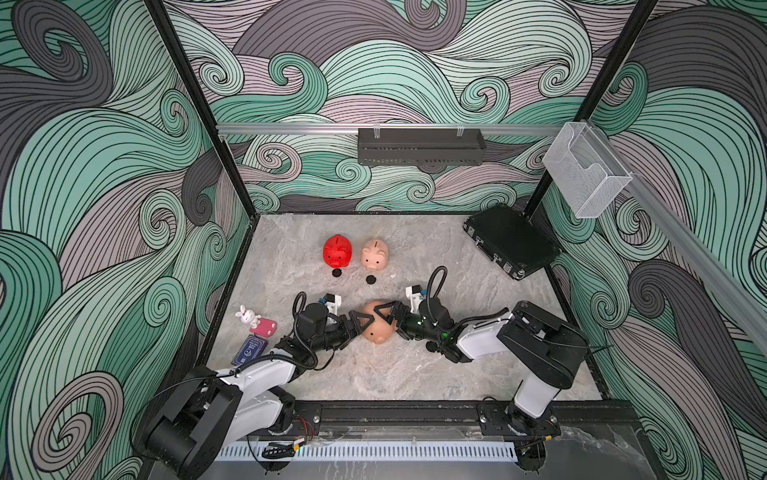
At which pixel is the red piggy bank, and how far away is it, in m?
(337, 251), 0.994 m
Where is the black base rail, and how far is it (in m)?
(458, 419), 0.760 m
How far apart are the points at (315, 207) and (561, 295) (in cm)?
100.5
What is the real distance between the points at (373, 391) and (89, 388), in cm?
61.2
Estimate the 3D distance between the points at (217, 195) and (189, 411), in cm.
76.1
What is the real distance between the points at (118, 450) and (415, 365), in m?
0.71
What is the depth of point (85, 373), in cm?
56.1
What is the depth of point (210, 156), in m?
0.98
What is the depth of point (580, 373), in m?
0.83
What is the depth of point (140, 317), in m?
0.70
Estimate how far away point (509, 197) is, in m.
1.23
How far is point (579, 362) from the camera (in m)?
0.47
